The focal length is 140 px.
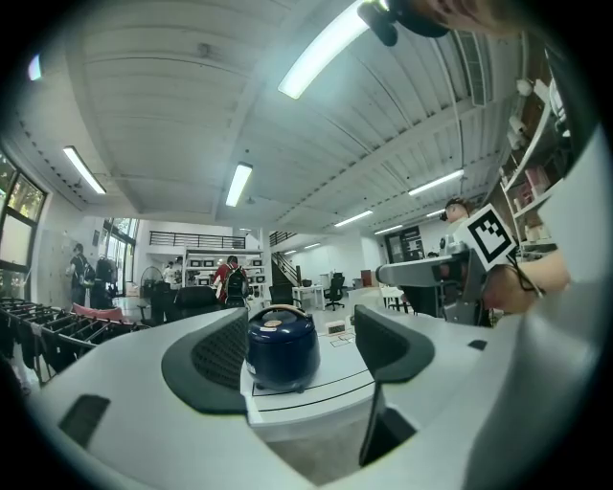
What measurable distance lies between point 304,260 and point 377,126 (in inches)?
210.26

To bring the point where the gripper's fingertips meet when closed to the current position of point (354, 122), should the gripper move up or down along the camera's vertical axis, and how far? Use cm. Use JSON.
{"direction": "up", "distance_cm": 152.1}

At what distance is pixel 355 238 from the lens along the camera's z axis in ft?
16.355

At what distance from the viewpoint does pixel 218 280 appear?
2080mm

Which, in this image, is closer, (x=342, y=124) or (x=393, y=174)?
(x=342, y=124)

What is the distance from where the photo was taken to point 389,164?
87.74 inches

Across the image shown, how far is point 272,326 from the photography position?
0.426m

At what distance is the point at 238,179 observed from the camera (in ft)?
5.910

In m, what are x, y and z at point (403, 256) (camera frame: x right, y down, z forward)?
(3.531, 0.584, 4.555)

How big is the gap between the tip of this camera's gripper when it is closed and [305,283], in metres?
4.236

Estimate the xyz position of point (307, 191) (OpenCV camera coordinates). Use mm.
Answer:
(69, -1037, 3032)

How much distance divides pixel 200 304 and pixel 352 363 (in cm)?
117.0

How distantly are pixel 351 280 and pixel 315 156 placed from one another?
4.360 meters

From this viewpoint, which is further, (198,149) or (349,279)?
(349,279)

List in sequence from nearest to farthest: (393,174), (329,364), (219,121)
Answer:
(329,364) → (219,121) → (393,174)

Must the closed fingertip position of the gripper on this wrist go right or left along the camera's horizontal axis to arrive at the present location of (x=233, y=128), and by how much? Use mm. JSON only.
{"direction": "left", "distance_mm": 754}

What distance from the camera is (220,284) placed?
2005 millimetres

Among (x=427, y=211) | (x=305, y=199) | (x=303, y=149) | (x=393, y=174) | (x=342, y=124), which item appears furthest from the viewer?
(x=427, y=211)

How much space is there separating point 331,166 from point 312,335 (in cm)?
246.4

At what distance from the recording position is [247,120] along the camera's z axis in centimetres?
130.0

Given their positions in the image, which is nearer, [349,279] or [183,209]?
[183,209]

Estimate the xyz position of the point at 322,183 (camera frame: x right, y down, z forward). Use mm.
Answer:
(349, -1128, 2756)

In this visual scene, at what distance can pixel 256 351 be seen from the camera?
385mm

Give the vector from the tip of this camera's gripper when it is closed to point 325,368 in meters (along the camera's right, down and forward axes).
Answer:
(0.080, 0.506, 0.387)

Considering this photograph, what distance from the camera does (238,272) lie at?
6.712 ft

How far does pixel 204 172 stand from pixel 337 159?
217.6 centimetres

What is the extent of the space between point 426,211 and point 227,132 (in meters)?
5.746
